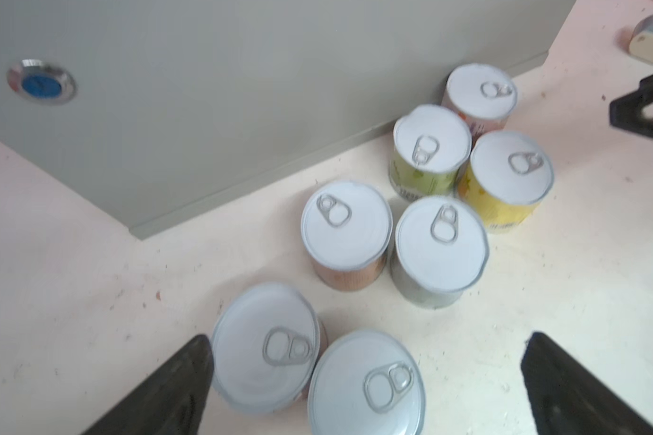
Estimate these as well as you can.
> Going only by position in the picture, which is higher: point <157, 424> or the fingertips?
The fingertips are higher in the picture.
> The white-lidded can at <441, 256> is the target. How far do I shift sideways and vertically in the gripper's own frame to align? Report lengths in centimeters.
Go 6.0 centimeters right and 7.7 centimeters down.
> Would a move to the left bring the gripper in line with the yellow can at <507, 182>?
No.
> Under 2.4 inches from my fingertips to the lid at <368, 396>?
No.
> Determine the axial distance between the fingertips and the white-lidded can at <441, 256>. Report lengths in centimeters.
13.1 centimeters along the approach axis.
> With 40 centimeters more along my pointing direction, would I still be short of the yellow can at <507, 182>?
No.
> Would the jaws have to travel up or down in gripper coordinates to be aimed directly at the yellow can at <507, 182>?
You'd move down.
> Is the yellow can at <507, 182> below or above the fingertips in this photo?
In the photo, the yellow can at <507, 182> is above the fingertips.
